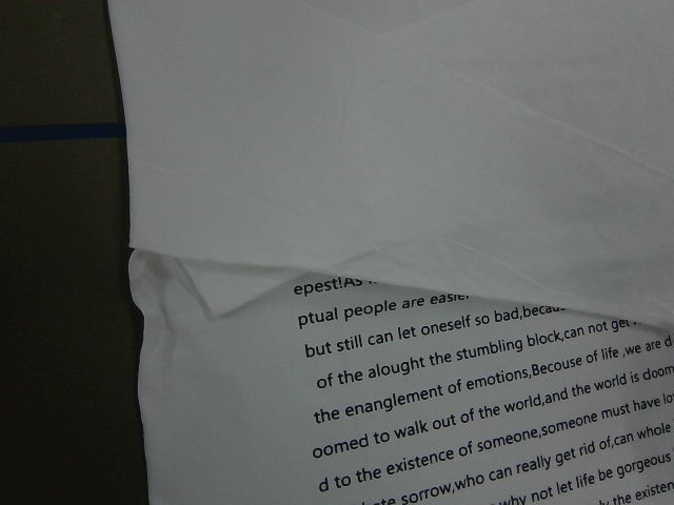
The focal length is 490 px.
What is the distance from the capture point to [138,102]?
0.331 meters

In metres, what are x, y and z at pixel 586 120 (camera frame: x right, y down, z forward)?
(0.211, -0.115, 0.415)

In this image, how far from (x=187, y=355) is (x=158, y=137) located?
147 mm

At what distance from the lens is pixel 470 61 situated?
0.396m

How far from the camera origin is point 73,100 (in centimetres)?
32.1

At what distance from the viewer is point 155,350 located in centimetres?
31.2

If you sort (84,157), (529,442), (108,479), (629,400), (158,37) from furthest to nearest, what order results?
1. (629,400)
2. (529,442)
3. (158,37)
4. (84,157)
5. (108,479)

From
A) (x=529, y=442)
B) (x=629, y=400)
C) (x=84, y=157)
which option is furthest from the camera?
(x=629, y=400)

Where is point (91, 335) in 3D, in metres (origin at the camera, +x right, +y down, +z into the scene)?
(-0.154, 0.050, 0.307)

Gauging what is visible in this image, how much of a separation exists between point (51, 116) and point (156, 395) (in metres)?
0.193

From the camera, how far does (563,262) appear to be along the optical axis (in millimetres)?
390

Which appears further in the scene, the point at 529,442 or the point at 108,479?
the point at 529,442

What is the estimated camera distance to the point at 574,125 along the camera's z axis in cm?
41.2

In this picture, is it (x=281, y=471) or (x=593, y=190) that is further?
(x=593, y=190)

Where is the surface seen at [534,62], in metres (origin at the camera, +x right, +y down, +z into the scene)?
(0.165, -0.162, 0.411)

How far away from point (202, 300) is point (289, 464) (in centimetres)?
12.3

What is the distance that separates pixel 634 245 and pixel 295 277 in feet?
0.943

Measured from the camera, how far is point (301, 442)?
32.8cm

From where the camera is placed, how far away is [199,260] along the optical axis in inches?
12.88

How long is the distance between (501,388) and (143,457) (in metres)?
0.252

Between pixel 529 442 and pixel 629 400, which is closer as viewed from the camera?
pixel 529 442

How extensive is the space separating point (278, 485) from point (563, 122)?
35.9 centimetres

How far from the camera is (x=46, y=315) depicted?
0.302 m
